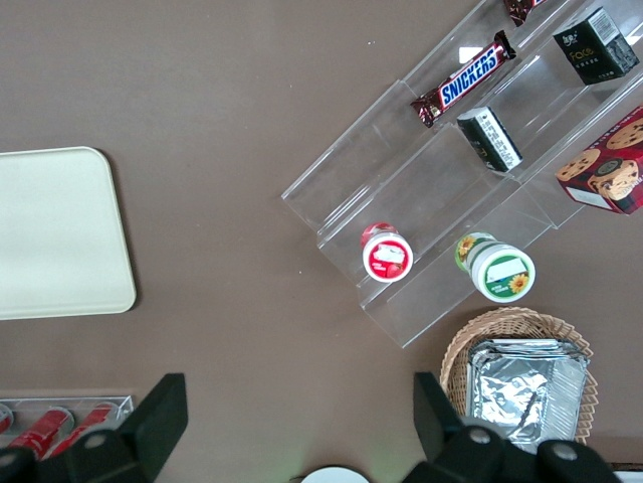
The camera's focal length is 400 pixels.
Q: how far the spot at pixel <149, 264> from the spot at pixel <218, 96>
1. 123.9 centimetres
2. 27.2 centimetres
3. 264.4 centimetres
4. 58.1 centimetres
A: 2.
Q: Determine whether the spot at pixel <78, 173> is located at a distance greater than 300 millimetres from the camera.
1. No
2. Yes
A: 2.
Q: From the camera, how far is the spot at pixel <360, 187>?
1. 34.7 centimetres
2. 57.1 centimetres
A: 2.
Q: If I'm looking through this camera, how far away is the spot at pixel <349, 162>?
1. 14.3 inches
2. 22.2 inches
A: 2.
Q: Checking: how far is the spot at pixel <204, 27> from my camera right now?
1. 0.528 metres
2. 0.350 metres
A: 1.
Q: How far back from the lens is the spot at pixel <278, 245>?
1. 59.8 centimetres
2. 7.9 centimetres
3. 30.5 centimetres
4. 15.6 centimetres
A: 1.
